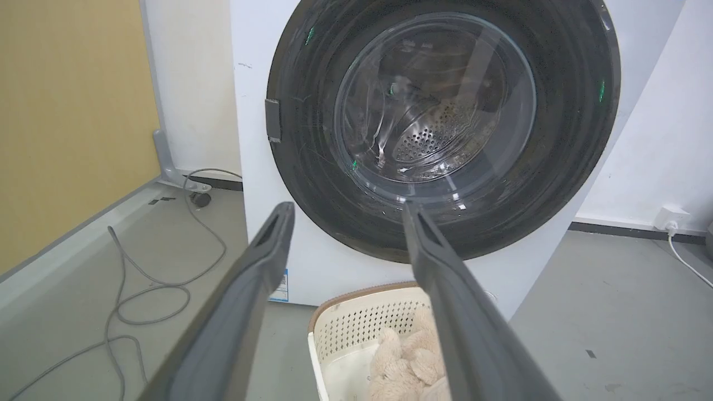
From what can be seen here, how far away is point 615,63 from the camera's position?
31.7cm

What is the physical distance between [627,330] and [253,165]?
1034 mm

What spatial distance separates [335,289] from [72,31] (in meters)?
0.89

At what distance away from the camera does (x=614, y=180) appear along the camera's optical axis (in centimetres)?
100.5

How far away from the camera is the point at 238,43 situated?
37.6 cm

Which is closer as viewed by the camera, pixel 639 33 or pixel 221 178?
pixel 639 33

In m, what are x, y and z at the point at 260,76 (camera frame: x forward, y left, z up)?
(0.395, 0.137, 0.175)

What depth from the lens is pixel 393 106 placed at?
45.2cm

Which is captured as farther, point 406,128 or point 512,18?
point 406,128

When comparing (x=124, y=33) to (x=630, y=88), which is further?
(x=124, y=33)

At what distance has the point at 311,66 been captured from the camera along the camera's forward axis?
367mm

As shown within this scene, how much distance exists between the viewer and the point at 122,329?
57.6 cm

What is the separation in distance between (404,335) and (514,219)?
1.175 feet

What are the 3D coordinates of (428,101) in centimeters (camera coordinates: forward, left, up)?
(44.8, -12.1, 15.4)

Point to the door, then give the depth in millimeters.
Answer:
(569, 139), 388 millimeters

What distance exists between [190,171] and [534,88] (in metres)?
1.16

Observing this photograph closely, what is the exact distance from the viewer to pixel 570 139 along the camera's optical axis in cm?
38.7

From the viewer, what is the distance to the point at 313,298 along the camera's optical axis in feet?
2.06
